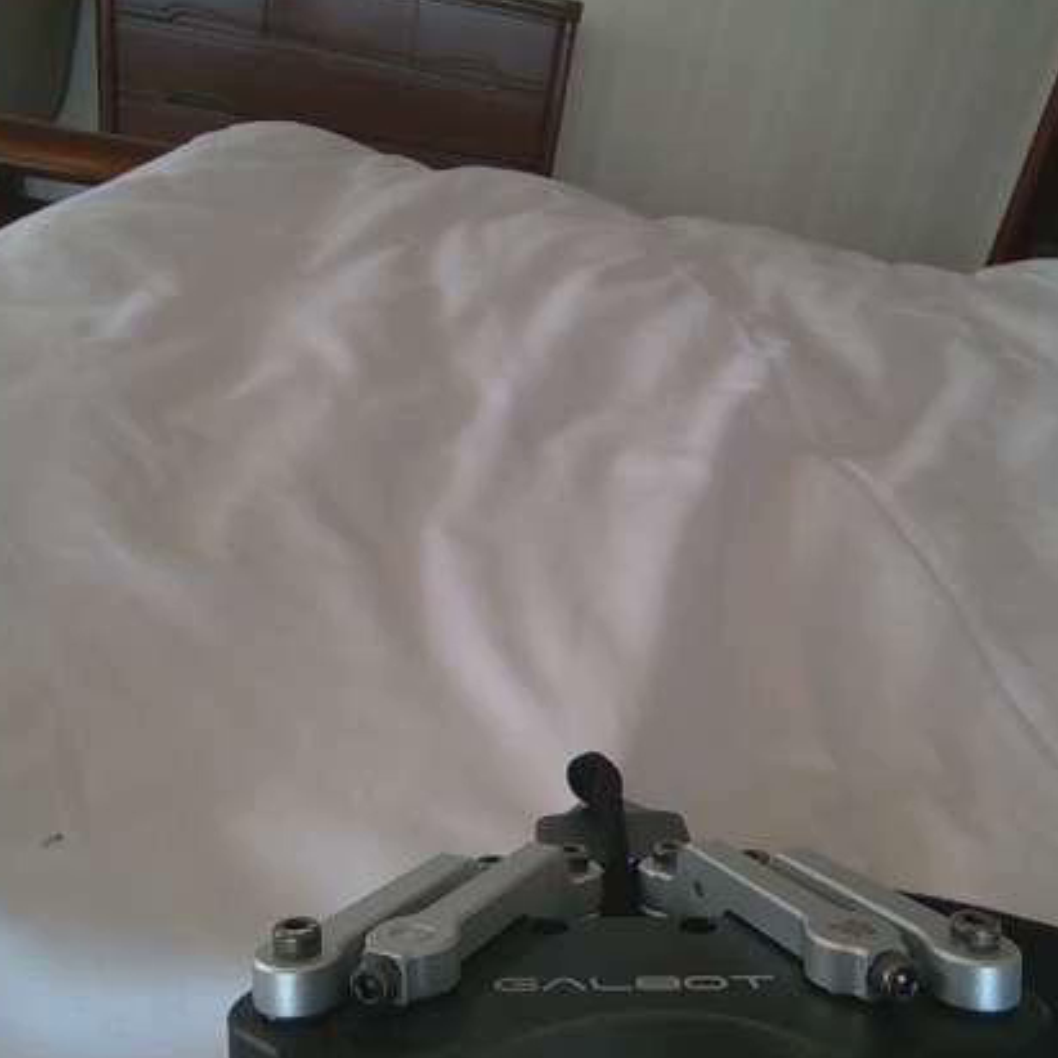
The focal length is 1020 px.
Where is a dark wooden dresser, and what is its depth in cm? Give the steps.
Pixel: (431, 63)
Edge pixels: (101, 38), (568, 74)
Size in pixels = sqrt((568 - 101)^2 + (74 - 38)^2) = 468 px
Actual size: about 113.6 cm
Depth = focal length * actual size / size in pixels = 1020 * 113.6 / 468 = 247.6 cm
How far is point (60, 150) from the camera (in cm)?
124.0
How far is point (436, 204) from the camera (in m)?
0.967
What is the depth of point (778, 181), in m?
3.212
